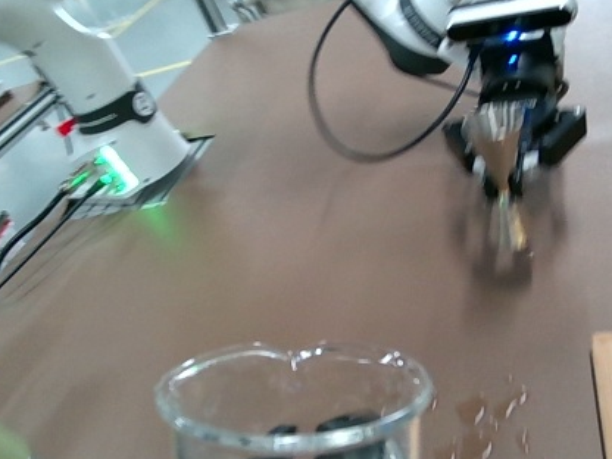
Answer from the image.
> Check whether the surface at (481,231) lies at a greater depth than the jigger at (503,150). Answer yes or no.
yes
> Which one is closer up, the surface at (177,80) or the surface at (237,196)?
the surface at (237,196)
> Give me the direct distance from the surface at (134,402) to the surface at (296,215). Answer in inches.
11.6 inches
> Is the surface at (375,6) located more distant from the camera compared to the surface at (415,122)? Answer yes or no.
no
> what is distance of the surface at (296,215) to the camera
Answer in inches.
29.4 inches
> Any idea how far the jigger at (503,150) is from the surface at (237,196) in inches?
18.0 inches
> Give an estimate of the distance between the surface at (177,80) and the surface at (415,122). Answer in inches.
29.7 inches
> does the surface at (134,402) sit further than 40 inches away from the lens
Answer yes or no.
no
